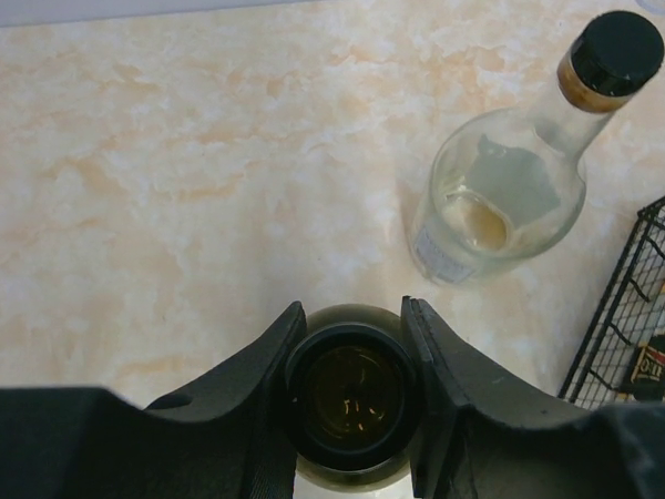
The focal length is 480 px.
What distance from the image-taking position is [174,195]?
1.369 ft

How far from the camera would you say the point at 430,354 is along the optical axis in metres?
0.100

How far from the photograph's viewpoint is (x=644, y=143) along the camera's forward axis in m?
0.415

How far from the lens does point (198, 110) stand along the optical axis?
43.6 centimetres

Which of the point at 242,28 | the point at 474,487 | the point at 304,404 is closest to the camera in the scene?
the point at 474,487

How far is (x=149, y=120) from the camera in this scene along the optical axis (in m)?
0.435

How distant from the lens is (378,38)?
449 mm

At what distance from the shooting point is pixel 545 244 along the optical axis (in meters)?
0.263

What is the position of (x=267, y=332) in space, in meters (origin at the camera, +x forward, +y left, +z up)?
(0.115, 0.015, -0.020)

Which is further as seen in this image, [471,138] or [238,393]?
[471,138]

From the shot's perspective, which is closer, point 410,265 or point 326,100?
point 410,265

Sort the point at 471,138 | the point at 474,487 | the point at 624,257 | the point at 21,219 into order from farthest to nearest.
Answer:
the point at 21,219 → the point at 624,257 → the point at 471,138 → the point at 474,487

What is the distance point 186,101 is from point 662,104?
1.437ft

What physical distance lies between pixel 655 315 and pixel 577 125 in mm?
213

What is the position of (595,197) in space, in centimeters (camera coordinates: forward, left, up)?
(40.5, -23.1, 4.5)

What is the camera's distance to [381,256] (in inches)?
15.68

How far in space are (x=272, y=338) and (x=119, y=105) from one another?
0.405 m

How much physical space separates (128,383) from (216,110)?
24.2 centimetres

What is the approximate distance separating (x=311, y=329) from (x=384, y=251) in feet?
0.933

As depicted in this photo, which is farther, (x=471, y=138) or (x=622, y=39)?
(x=471, y=138)

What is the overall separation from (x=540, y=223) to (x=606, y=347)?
6.60 inches

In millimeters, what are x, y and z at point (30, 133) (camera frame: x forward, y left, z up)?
(436, 267, 103)

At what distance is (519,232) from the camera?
25.6 cm
